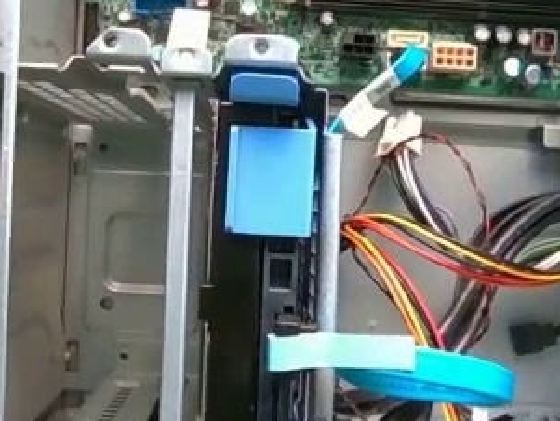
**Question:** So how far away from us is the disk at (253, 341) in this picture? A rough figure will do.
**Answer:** The disk at (253, 341) sits about 18 centimeters away.

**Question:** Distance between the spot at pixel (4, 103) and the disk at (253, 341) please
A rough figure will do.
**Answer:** Just about 8 centimeters.

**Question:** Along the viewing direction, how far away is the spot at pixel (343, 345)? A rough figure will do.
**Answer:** Around 18 centimeters.

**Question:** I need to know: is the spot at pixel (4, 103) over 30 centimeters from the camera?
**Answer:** no

